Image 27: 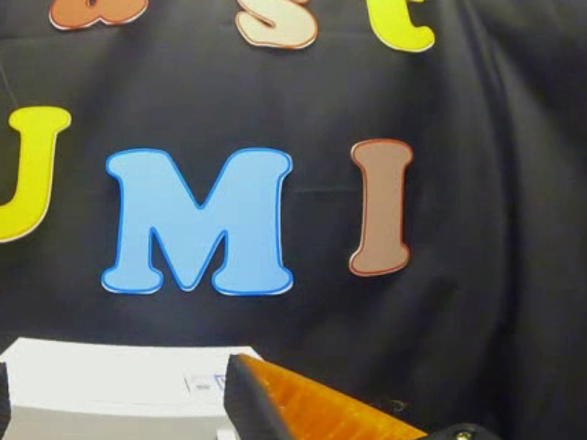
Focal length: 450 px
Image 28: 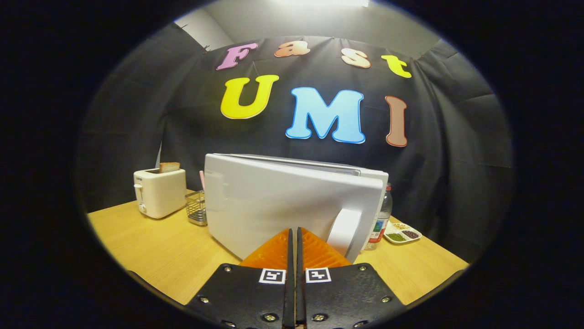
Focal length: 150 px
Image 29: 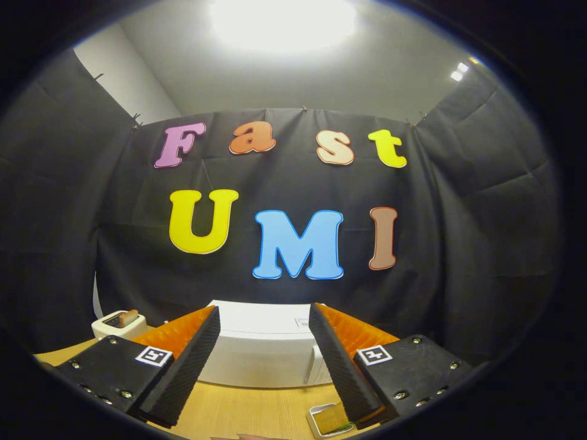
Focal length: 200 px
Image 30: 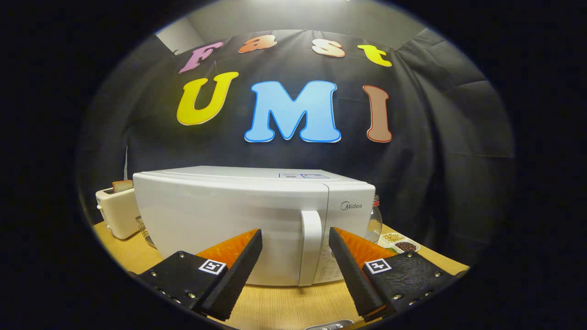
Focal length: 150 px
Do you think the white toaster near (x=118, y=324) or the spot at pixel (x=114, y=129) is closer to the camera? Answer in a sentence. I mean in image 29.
The white toaster near (x=118, y=324) is the nearer one.
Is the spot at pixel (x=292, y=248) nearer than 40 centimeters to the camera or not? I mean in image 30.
Yep.
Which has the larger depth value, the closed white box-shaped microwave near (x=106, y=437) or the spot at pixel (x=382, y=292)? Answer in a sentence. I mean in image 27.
The spot at pixel (x=382, y=292) is farther.
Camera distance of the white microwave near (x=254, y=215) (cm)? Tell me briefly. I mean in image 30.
Roughly 15.9 centimeters.
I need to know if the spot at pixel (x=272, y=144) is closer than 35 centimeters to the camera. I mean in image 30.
Nope.
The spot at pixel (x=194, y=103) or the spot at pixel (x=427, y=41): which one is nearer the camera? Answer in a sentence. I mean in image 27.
I'd say the spot at pixel (x=194, y=103).
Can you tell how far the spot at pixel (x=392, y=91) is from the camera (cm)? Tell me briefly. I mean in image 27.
About 94.2 centimeters from the camera.
